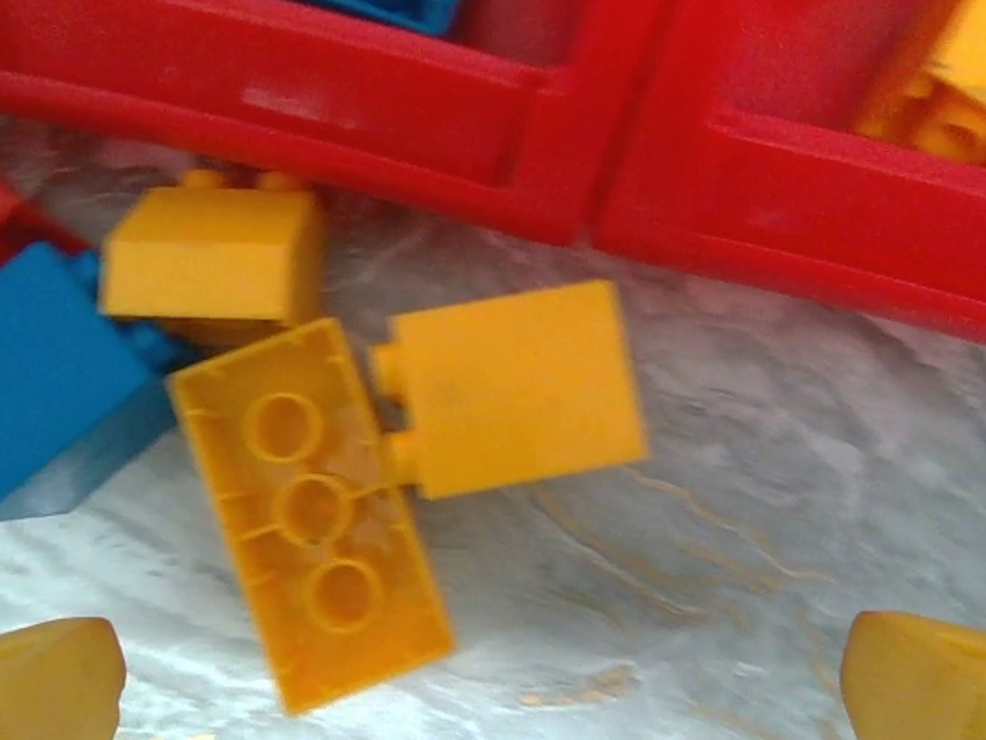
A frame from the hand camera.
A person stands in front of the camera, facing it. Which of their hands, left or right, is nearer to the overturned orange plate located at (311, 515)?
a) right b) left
a
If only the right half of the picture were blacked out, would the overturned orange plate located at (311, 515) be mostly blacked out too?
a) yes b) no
b
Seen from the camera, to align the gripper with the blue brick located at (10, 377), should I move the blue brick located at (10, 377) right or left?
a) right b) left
a
